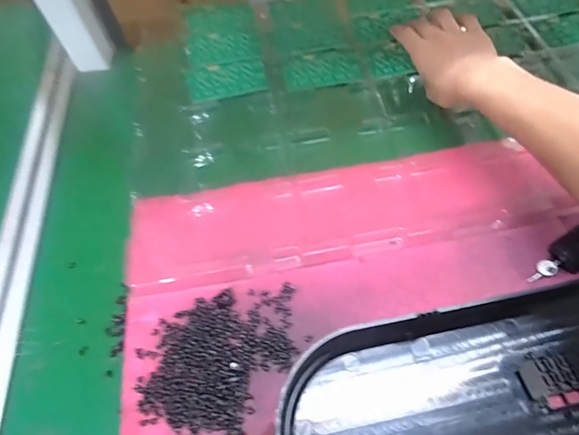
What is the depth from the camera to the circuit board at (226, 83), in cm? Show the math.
Opposite edges: (188, 88), (265, 74)
Real span parallel to the image plane ≈ 9.8 cm
Span in the image = √((265 - 188)² + (88 - 74)²) = 78 px
Focal length ≈ 400 px
Depth = focal length × real span / span in the image = 400 × 9.8 / 78 = 50.3 cm
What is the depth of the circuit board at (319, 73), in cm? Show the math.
Opposite edges: (284, 74), (359, 64)
Real span parallel to the image plane ≈ 9.6 cm
Span in the image = √((359 - 284)² + (74 - 64)²) = 76 px
Depth = focal length × real span / span in the image = 400 × 9.6 / 76 = 50.5 cm
